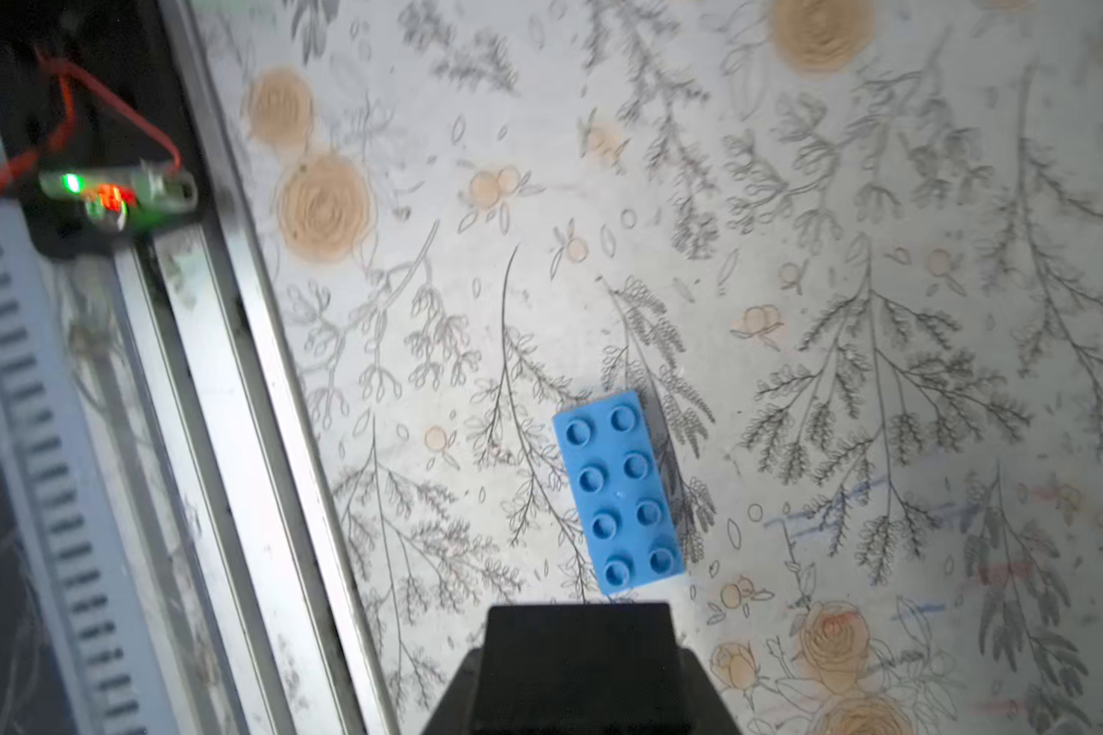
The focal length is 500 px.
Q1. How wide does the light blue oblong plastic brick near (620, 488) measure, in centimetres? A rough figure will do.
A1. 3 cm

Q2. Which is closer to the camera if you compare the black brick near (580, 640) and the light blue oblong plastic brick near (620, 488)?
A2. The black brick

